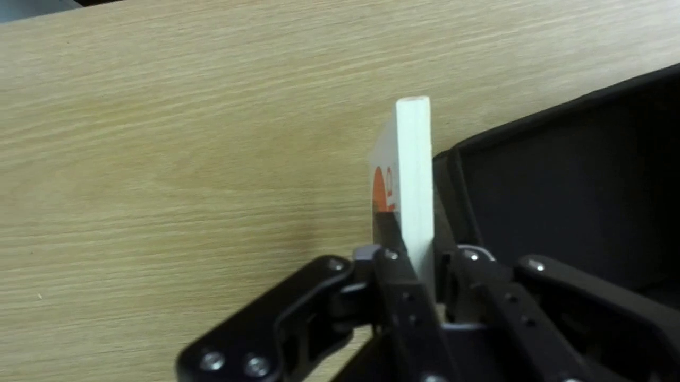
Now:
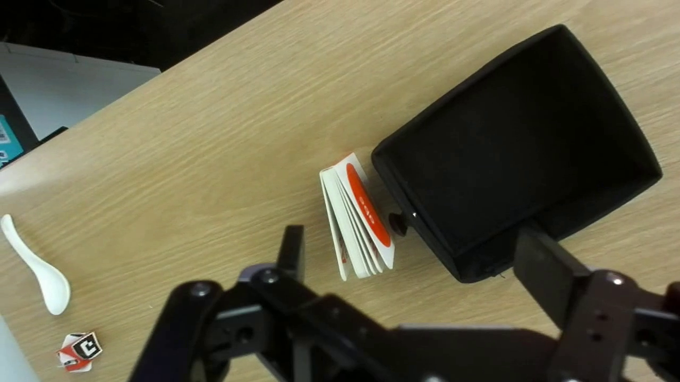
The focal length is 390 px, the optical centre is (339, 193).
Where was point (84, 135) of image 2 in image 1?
[41, 34]
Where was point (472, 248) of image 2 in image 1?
hidden
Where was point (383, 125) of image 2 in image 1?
[447, 134]
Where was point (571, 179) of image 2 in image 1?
[659, 262]
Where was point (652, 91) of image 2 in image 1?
out of view
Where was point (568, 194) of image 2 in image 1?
[652, 281]
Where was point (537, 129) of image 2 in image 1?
[632, 190]
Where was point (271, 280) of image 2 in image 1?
on the gripper
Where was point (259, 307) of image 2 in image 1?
on the gripper
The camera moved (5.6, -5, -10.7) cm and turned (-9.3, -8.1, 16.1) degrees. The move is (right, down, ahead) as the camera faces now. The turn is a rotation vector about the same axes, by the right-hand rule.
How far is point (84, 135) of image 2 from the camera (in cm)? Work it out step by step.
In image 1: (41, 34)
Lens distortion: small
With the camera's turn undone = (41, 34) rotated by (9.3, 8.1, -16.1) degrees = (67, 57)
Shift in y = 57 − 135 = -78 px
Pixels from centre = 57 − 193 = -136 px
Depth = (focal length × move down − pixels from centre × move ahead) ÷ shift = (390 × (-5) − (-136) × (-10.7)) ÷ (-78) = (-1950 − 1455.2) ÷ (-78) = -3405.2 ÷ (-78) = 43.7 cm
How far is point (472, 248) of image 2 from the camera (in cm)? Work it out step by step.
In image 1: hidden, so can't triangulate
Depth ≈ 37.5 cm
